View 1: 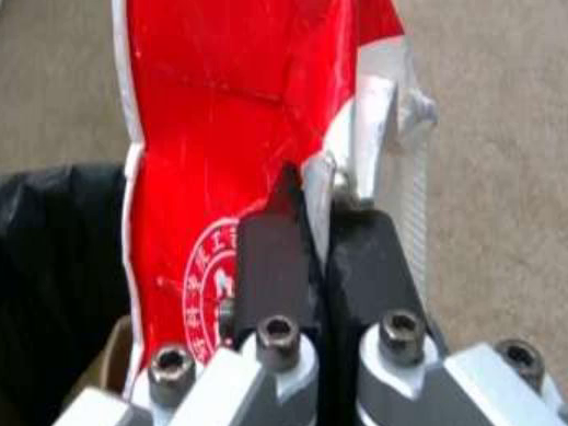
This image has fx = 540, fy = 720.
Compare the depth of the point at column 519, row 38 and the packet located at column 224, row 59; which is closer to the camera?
The packet located at column 224, row 59.
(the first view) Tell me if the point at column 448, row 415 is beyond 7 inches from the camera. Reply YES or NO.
NO.
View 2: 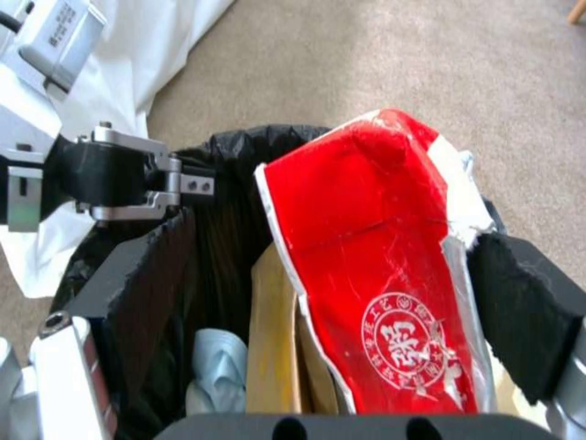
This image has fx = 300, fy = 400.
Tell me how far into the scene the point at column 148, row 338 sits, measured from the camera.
About 3.4 inches.
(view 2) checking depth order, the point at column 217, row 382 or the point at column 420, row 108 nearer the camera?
The point at column 217, row 382.
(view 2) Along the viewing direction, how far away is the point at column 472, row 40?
About 40.0 inches.
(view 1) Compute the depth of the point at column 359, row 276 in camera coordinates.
About 4.0 inches.
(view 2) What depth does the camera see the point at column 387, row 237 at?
About 4.4 inches.
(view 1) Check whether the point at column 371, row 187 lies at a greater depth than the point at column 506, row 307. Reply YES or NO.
NO.
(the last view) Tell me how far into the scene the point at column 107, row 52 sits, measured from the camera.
About 21.6 inches.
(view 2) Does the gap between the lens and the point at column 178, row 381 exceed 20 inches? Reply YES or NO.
NO.
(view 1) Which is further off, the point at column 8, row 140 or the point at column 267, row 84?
The point at column 8, row 140.
